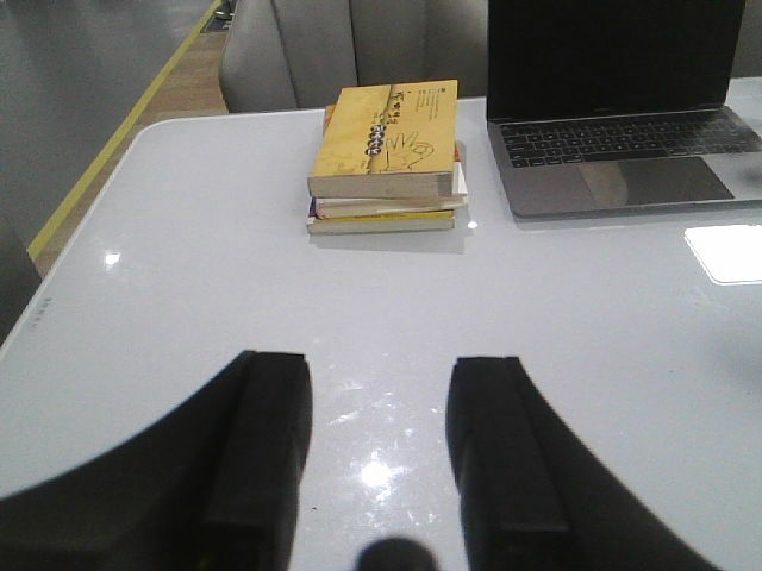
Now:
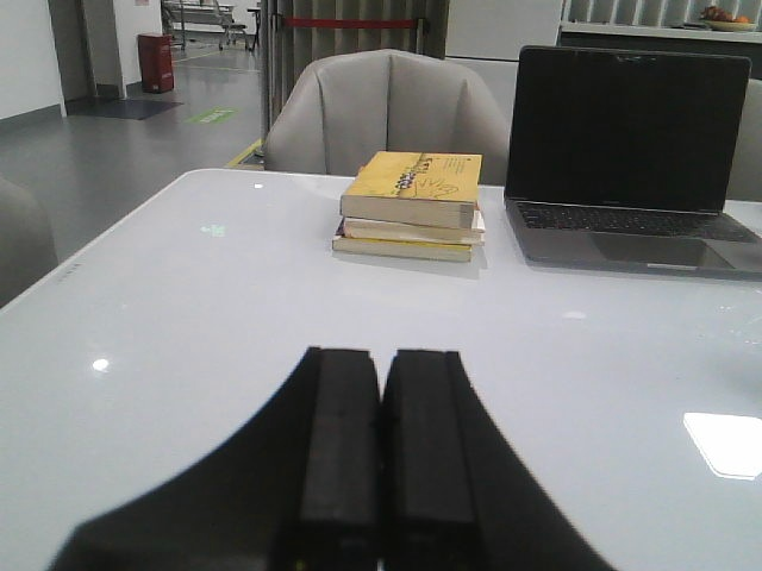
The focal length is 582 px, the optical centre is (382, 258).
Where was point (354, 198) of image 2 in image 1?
[322, 179]
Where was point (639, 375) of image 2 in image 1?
[631, 371]
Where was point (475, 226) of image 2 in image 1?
[456, 190]
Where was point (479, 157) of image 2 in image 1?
[454, 84]
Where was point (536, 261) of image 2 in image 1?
[524, 217]
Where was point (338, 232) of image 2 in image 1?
[311, 212]
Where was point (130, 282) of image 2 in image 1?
[105, 315]
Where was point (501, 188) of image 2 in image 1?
[483, 101]
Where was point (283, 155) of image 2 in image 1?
[241, 84]
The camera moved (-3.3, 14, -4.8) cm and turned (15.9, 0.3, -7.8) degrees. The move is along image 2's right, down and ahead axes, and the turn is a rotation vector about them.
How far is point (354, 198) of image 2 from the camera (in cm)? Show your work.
Match in image 1: (322, 179)
Lens distortion: small
With the camera's turn undone = (322, 179) rotated by (-15.9, -0.3, 7.8) degrees = (319, 333)
Disparity in y = 333 − 198 = 135 px
Pixels from centre = 333 − 258 = 75 px
Depth = (focal length × move down − pixels from centre × move ahead) ÷ disparity = (582 × 14 − 75 × (-4.8)) ÷ 135 = (8148 − (-360)) ÷ 135 = 8508 ÷ 135 = 63.0 cm
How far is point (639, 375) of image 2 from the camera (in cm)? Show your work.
Match in image 1: (631, 371)
Lens distortion: small
With the camera's turn undone = (631, 371) rotated by (-15.9, -0.3, 7.8) degrees = (623, 590)
Disparity in y = 590 − 375 = 215 px
Pixels from centre = 590 − 258 = 332 px
Depth = (focal length × move down − pixels from centre × move ahead) ÷ disparity = (582 × 14 − 332 × (-4.8)) ÷ 215 = (8148 − (-1593.6)) ÷ 215 = 9741.6 ÷ 215 = 45.3 cm
